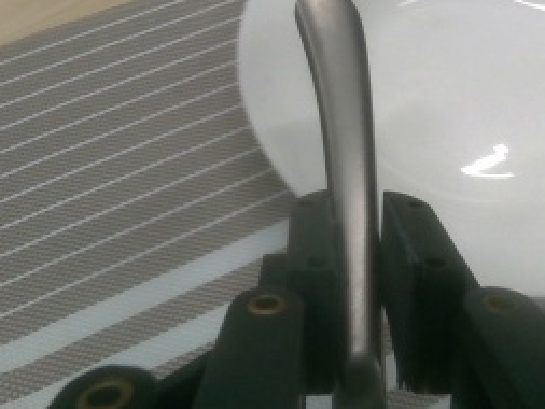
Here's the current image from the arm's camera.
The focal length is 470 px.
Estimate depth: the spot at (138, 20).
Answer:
about 248 millimetres
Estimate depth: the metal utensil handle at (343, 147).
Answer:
about 98 millimetres
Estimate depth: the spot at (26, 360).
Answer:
about 189 millimetres
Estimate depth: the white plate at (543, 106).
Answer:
about 201 millimetres
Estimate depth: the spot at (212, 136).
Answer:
about 219 millimetres
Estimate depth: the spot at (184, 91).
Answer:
about 230 millimetres
